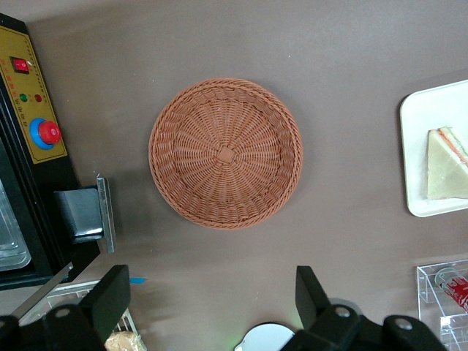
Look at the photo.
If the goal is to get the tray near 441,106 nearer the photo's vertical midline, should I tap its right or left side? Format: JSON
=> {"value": "right"}
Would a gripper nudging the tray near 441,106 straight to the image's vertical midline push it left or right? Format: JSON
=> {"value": "left"}
